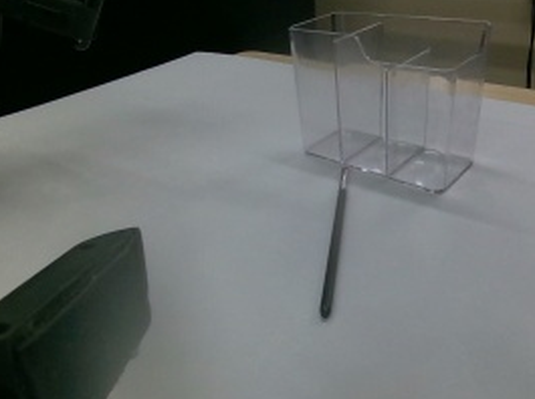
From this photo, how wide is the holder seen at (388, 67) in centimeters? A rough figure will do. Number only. 13
